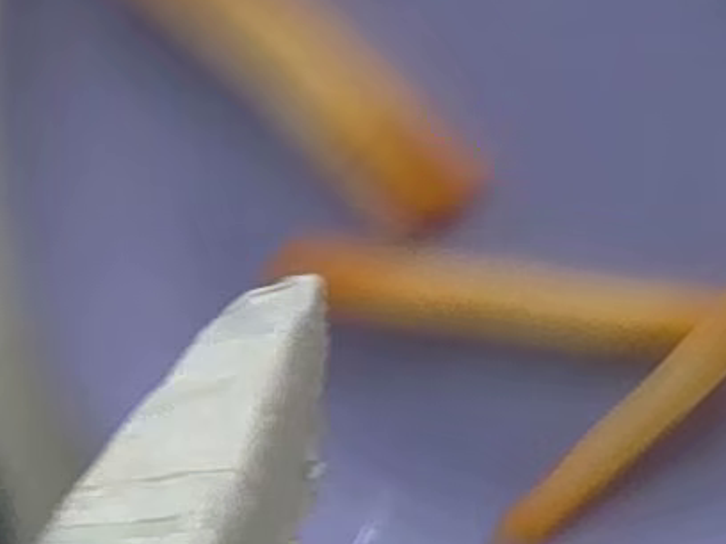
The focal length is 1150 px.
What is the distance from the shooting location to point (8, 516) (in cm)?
29.6

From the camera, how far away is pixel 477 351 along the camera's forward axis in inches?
8.90

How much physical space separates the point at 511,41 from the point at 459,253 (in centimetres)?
4.0

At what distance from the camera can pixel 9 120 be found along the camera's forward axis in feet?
0.809

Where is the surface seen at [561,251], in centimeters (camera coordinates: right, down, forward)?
(3.7, -0.4, 21.3)

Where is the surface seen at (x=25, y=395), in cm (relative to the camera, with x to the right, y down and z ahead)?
(-7.8, 3.0, 28.6)

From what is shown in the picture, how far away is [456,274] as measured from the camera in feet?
0.708

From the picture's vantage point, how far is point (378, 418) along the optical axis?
0.239m

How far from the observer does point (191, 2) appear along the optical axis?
0.761 feet

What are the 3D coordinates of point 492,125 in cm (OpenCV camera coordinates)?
(2.5, -2.7, 21.7)

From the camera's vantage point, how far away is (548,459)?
8.60 inches

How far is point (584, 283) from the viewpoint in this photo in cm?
21.2

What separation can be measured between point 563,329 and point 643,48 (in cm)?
5.2

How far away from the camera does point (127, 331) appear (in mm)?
247

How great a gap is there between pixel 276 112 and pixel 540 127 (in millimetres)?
55

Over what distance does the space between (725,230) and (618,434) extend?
0.135 feet
